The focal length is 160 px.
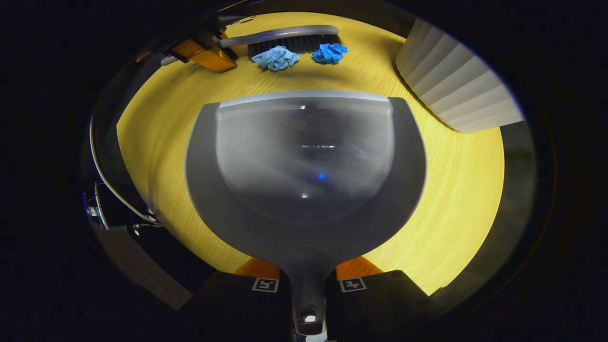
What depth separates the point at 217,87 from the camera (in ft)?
0.491

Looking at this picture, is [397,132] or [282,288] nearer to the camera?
[282,288]

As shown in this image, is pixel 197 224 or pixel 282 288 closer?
pixel 282 288

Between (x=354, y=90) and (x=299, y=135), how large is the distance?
3.71 inches

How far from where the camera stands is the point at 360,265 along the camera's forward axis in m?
0.083

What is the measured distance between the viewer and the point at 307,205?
14.3 cm

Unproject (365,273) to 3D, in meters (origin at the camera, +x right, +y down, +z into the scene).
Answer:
(0.039, 0.071, 0.071)

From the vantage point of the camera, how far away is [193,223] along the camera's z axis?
0.140 meters

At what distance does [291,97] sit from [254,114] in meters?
0.043

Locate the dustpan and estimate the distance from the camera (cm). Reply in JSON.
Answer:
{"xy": [304, 162], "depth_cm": 14.3}

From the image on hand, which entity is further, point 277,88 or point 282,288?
point 277,88

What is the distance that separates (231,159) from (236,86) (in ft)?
0.368

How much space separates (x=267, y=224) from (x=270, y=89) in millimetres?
168

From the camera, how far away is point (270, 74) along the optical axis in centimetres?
14.9

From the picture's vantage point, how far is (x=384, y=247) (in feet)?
0.448

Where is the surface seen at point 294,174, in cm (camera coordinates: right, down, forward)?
(-1.0, 0.0, 14.3)

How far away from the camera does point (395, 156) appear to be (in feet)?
0.448

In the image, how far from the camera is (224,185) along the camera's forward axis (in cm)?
14.1
